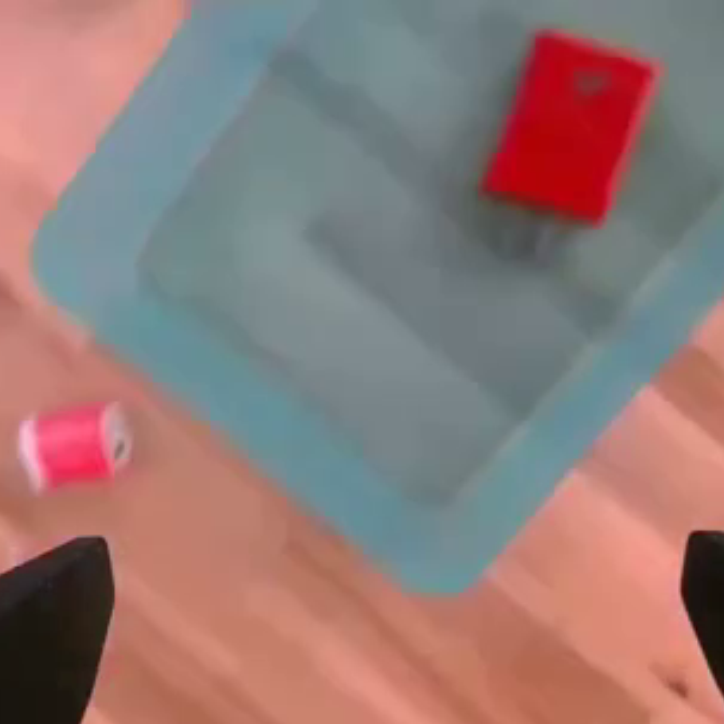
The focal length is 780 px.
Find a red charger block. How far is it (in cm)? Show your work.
Position in the image: (588, 84)
Edge pixels: (515, 108), (630, 150)
Size in the image = √((630 − 515)² + (150 − 108)²) = 122 px
Actual size ≈ 4.3 cm
Depth = focal length × actual size ÷ size in the image = 780 × 4.3 ÷ 122 = 27.5 cm
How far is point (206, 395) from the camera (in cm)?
32.7
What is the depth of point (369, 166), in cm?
30.4
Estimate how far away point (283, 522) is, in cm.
33.4
